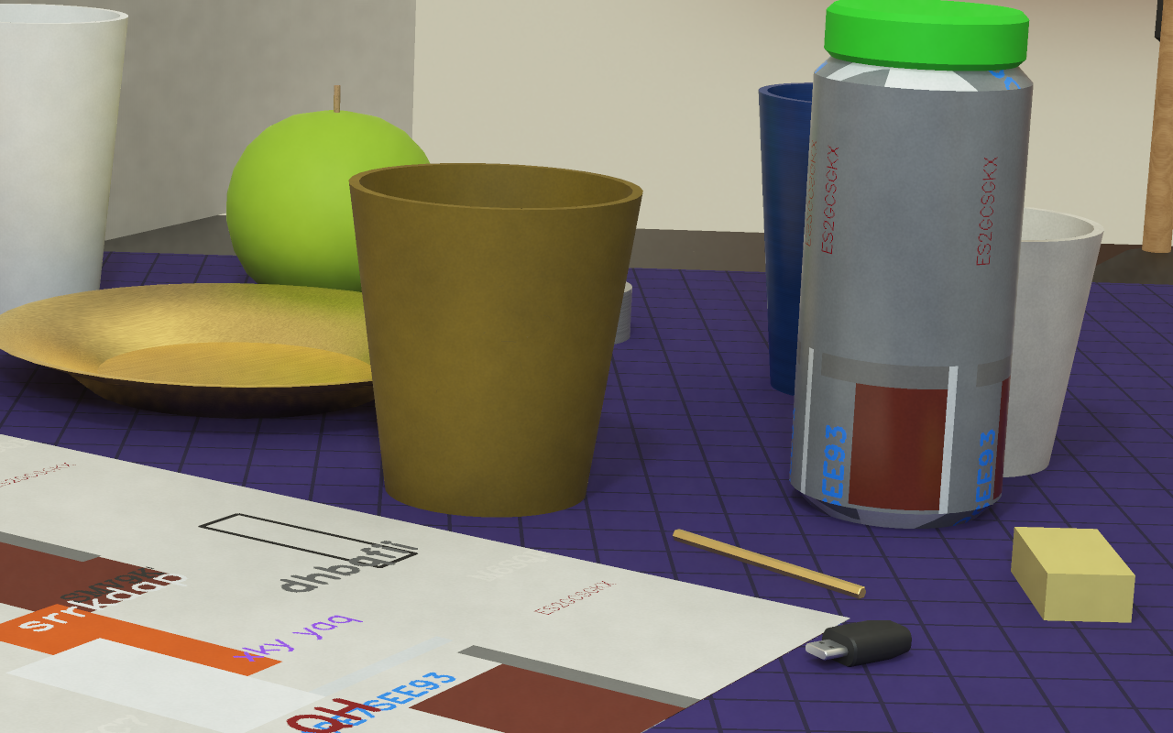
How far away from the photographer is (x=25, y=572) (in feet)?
2.342

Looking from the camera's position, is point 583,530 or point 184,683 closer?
point 184,683

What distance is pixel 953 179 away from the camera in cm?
76.3

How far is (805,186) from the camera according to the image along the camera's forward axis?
925 millimetres

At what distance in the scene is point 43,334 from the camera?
0.935m

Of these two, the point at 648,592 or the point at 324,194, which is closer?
the point at 648,592

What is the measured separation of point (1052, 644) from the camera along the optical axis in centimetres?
69.1

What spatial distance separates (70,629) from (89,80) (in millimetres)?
374

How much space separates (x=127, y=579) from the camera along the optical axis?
711 mm

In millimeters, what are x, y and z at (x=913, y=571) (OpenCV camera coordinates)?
(89, 56, 749)

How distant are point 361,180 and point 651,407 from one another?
169 millimetres

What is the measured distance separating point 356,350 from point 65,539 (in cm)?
23.5

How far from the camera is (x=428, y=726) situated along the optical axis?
61.4 centimetres

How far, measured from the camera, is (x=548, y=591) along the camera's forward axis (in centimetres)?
71.6

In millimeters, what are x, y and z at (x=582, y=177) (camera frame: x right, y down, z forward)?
(-1, -57, 823)

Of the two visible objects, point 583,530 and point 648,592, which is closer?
point 648,592

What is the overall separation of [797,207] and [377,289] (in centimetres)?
20.3
